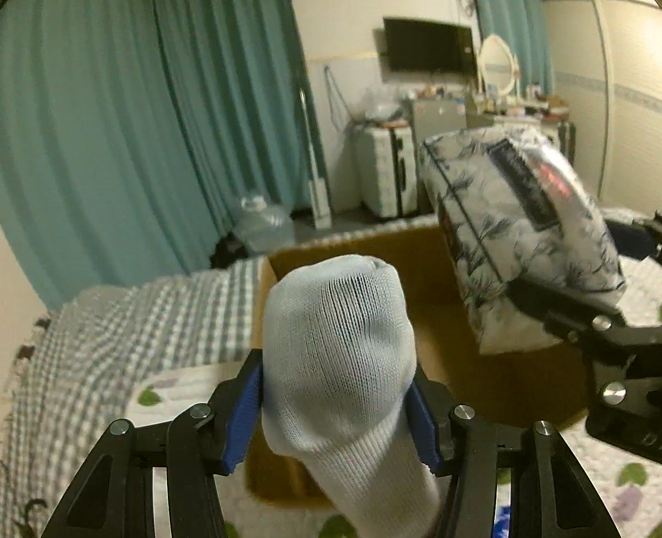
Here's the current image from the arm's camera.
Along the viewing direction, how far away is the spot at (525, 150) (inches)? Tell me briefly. Estimated at 4.1 inches.
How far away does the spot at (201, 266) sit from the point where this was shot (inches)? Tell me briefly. 64.3 inches or so.
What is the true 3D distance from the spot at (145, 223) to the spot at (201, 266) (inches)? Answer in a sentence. The distance is about 23.3 inches.
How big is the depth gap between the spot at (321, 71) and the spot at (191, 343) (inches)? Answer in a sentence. The spot at (321, 71) sits 50.6 inches further back.
